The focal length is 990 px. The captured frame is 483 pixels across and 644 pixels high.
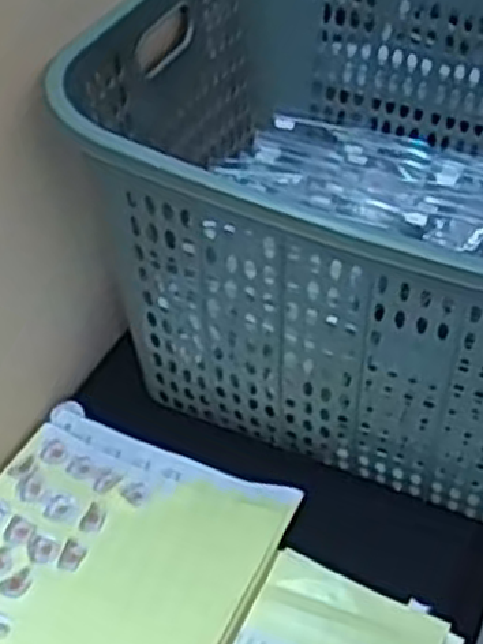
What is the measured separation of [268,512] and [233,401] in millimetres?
99

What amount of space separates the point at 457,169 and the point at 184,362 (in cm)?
37.4

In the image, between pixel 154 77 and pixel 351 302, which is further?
pixel 154 77

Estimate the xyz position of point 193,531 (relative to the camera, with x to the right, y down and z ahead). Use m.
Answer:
(-0.040, 0.177, 0.856)

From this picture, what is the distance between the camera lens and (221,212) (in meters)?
0.685

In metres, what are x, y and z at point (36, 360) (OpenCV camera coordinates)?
(-0.186, 0.035, 0.933)

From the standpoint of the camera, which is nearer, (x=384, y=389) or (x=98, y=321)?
(x=384, y=389)

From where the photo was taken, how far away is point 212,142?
3.287ft

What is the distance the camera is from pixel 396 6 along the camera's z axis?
0.993m

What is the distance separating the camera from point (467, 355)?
0.695m

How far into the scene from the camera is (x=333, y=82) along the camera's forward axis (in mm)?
1088

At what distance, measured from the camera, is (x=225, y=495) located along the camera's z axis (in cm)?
87.8

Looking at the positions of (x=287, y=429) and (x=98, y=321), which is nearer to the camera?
(x=287, y=429)

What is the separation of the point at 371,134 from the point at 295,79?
0.102 meters

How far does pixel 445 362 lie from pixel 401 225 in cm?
29.9

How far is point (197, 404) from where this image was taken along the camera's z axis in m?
0.909

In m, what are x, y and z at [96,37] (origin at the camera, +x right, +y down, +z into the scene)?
(-0.112, -0.221, 0.779)

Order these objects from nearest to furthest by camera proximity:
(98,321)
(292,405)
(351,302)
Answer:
(351,302), (292,405), (98,321)

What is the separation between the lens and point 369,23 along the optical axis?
102.2 cm

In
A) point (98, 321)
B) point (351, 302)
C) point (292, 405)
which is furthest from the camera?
point (98, 321)

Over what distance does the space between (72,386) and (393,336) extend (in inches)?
14.59

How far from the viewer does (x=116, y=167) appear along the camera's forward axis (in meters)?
0.693

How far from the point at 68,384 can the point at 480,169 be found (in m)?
0.472
